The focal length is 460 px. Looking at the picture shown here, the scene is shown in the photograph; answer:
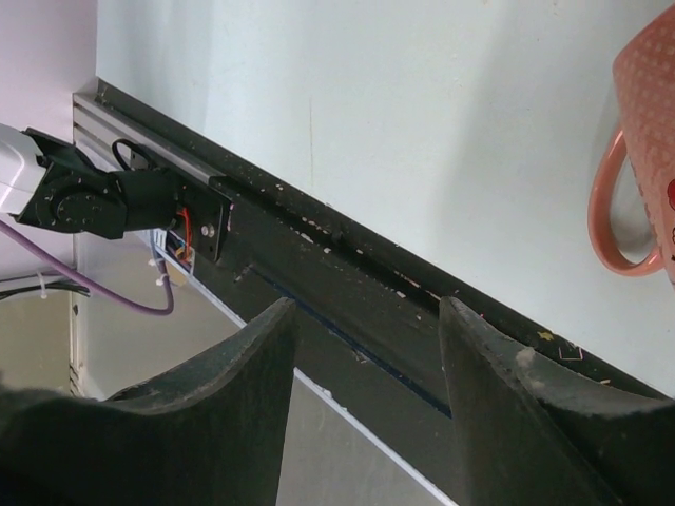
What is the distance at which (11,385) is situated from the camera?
798 millimetres

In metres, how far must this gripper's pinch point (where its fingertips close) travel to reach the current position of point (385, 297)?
0.18

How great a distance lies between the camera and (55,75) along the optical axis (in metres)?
0.66

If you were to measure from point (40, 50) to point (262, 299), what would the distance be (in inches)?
19.68

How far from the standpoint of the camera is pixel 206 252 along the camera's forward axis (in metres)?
0.48

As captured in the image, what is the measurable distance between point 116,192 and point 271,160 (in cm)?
15.3

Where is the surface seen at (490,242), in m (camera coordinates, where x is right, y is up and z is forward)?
(0.094, 0.006, 0.270)

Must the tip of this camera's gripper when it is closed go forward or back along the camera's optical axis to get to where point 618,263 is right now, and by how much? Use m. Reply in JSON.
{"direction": "forward", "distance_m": 0.063}

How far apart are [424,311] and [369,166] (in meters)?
0.11

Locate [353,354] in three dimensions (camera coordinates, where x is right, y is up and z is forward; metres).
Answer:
(0.013, -0.080, 0.357)

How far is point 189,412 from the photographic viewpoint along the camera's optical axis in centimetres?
6.2

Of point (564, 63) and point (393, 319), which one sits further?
point (393, 319)

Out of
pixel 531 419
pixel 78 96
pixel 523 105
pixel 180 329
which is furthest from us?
pixel 78 96

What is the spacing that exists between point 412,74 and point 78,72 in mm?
591

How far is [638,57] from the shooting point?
0.531 feet

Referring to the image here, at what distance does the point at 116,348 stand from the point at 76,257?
182mm

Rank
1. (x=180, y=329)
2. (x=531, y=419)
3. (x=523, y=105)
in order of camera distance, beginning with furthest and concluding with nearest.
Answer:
(x=180, y=329) → (x=523, y=105) → (x=531, y=419)

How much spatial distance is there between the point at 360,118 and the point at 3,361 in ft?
2.52

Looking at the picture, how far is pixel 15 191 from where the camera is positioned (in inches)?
14.81

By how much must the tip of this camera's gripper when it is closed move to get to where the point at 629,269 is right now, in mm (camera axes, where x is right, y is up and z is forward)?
(129, 10, 57)

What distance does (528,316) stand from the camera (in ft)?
0.85

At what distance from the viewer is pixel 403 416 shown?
1.088 ft

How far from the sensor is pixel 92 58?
68.2 centimetres

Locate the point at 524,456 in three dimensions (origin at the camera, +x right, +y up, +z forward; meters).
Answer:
(0.029, -0.031, 0.067)

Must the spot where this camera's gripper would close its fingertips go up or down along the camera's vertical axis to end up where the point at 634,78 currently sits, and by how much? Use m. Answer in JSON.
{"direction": "up", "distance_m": 0.084}

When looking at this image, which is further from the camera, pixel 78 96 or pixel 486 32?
pixel 78 96

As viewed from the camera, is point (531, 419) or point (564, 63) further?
point (564, 63)
